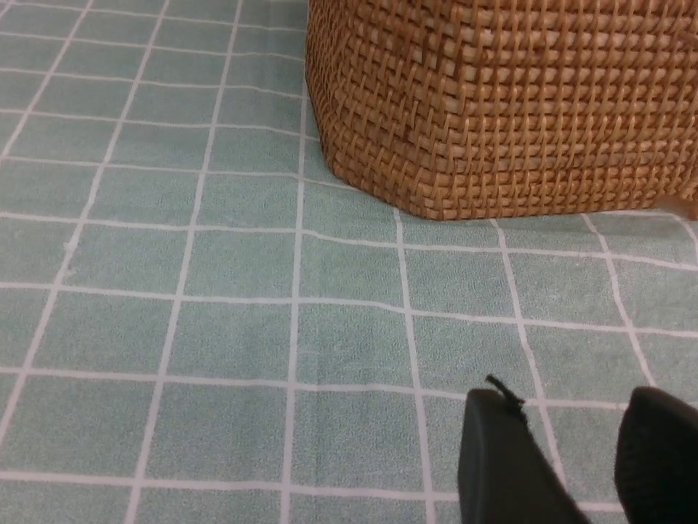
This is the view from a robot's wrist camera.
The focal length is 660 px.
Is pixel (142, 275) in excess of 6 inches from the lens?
Yes.
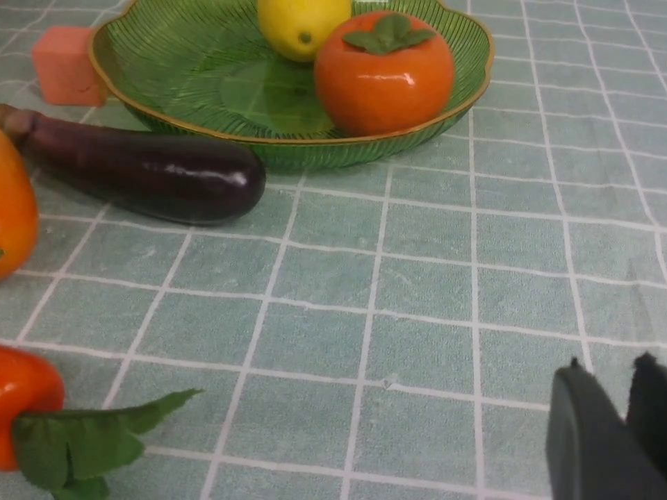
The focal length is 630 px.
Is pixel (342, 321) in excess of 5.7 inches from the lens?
Yes.
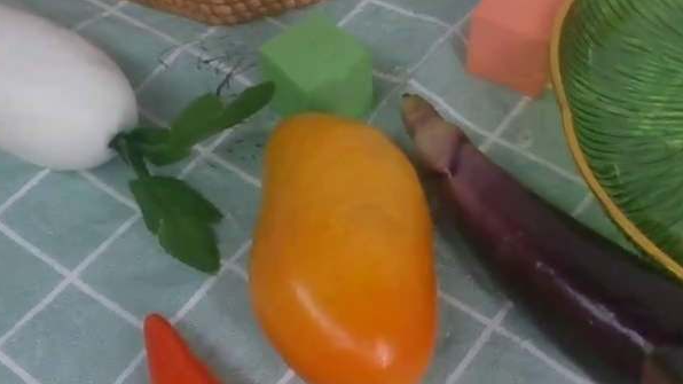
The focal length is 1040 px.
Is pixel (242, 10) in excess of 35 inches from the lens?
No.
